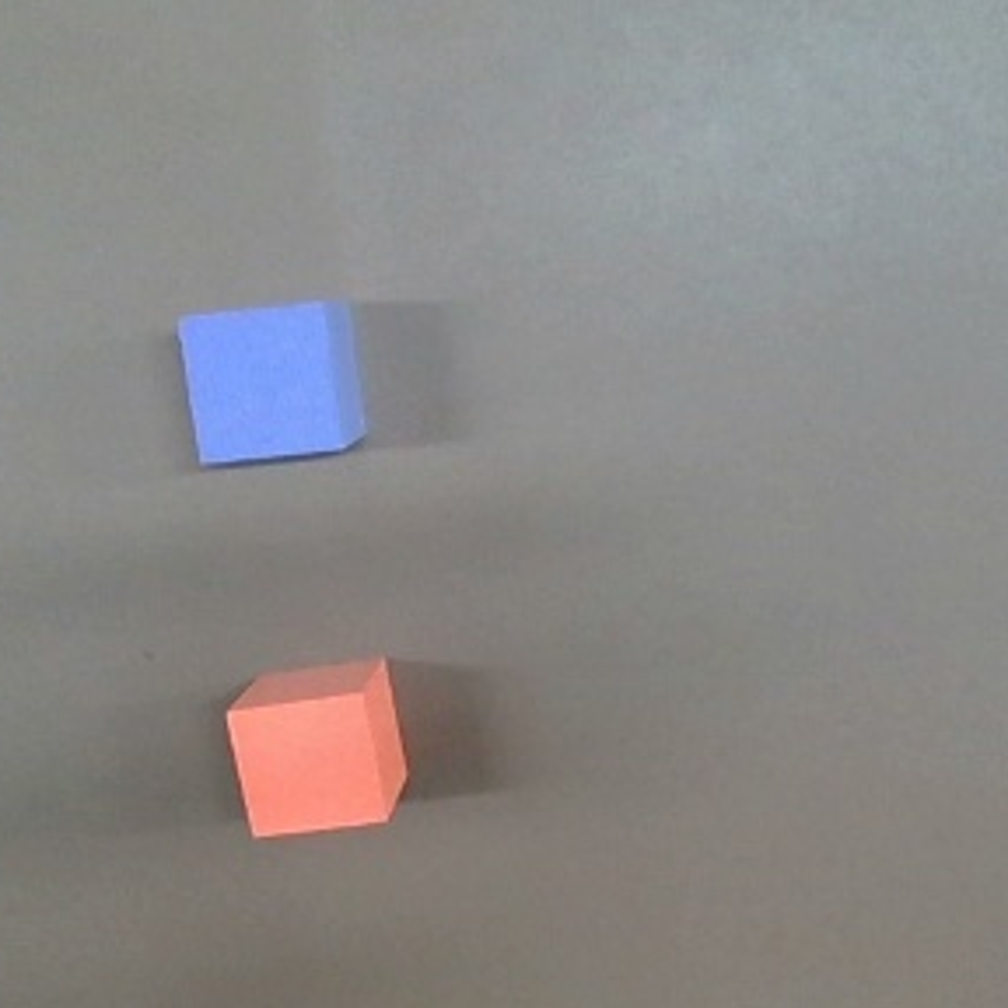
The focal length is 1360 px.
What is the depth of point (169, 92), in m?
0.580
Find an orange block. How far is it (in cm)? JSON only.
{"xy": [309, 729], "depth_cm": 59.3}
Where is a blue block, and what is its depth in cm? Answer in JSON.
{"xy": [271, 372], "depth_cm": 55.1}
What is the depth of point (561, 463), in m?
0.617
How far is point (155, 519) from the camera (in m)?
0.630
